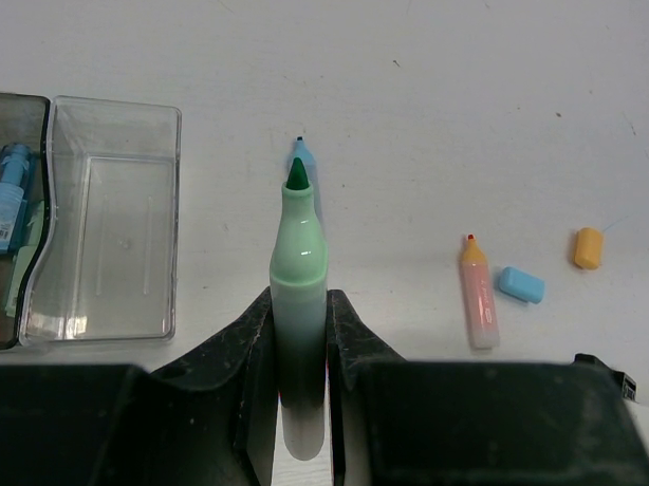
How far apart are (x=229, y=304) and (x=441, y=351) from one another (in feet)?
0.595

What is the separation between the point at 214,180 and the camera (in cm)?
34.7

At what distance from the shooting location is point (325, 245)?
0.341 feet

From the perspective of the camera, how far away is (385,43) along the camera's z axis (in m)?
0.448

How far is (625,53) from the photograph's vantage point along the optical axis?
1.838 feet

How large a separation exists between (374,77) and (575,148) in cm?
24.8

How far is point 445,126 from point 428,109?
25mm

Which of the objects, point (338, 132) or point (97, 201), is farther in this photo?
point (338, 132)

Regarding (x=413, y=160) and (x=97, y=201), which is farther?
(x=413, y=160)

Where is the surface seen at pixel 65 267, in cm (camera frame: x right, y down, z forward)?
(-18.7, 1.8, 29.5)

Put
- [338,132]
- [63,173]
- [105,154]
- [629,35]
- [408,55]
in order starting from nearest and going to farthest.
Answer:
[63,173]
[105,154]
[338,132]
[408,55]
[629,35]

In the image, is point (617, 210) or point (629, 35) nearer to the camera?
point (617, 210)

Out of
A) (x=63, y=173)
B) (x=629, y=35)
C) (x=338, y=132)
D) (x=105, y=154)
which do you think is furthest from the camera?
(x=629, y=35)

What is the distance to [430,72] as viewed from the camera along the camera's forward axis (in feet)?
1.485

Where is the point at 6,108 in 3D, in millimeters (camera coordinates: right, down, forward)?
(-207, -88, 267)

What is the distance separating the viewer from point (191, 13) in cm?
39.5

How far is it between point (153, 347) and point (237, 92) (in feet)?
0.765

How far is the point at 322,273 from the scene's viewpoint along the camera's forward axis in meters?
0.103

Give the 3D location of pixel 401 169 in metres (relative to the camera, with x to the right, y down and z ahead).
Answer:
(0.074, -0.071, 0.402)

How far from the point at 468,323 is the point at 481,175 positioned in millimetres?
155

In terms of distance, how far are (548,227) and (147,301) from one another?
0.386 meters

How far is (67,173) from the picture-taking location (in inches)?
12.22

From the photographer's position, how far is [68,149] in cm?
30.3
